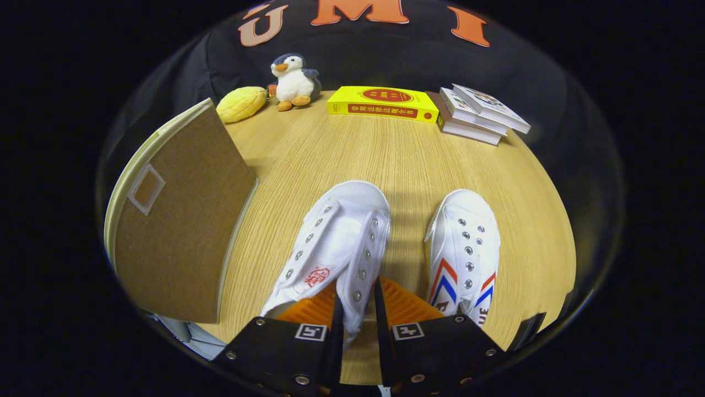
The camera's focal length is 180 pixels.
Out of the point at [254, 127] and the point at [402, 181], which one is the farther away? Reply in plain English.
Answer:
Looks like the point at [254, 127].
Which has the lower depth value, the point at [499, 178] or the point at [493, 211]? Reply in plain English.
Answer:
The closer one is the point at [493, 211].
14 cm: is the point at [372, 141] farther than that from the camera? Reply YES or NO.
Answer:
YES.
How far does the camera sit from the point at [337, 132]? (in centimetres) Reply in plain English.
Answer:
I'd say 34.1 cm.
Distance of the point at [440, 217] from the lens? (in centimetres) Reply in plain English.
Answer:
It's roughly 17.0 cm from the lens.
